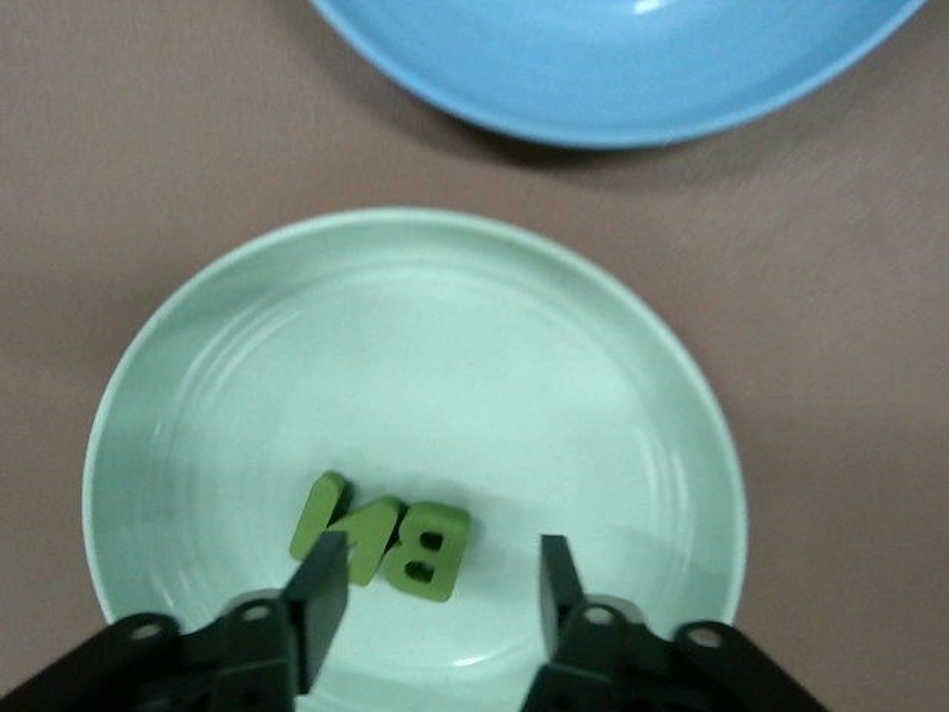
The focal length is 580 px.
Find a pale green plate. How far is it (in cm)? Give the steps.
Pixel: (430, 355)
Opposite edges: (88, 460), (736, 460)
Size in pixels = 736 - 88 = 648 px
True size: about 18.4 cm
Distance from the camera = focal length * true size / size in pixels = 580 * 18.4 / 648 = 16.5 cm
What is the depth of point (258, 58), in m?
0.17
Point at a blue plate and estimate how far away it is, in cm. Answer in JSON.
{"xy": [565, 73], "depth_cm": 15.8}
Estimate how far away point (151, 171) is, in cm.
17.5
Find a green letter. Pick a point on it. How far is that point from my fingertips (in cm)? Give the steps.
Where the fingertips would meet: at (443, 579), depth: about 16.4 cm
Green letter: at (423, 564), depth: about 18.3 cm
Ahead = object depth - fingertip depth = 18.3 - 16.4 = 1.9 cm
Right of the fingertips: about -0.7 cm
Down from the fingertips: about 0.2 cm
Total distance = sqrt(ahead^2 + right^2 + down^2) = sqrt(1.9^2 + (-0.7)^2 + 0.2^2) = 2.0 cm
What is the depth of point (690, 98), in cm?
15.0
